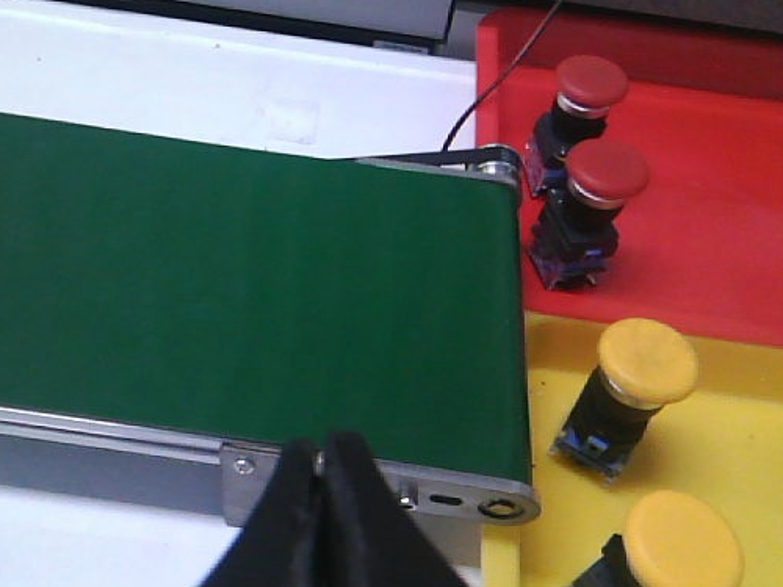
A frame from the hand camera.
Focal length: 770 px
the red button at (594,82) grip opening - 1.4 inches.
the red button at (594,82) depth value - 15.5 inches.
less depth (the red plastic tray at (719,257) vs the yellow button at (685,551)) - The yellow button.
